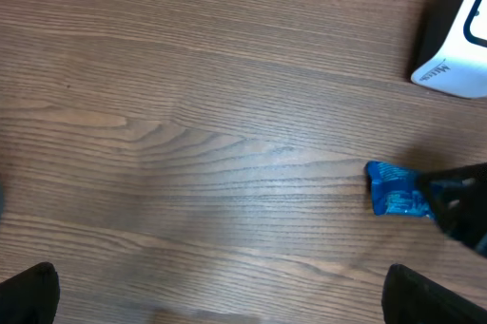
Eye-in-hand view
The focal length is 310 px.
The blue packet lies ahead of the gripper tips, along the gripper axis, by 207mm.
The lateral shift required before the jaws line up with the blue packet is 191mm right.
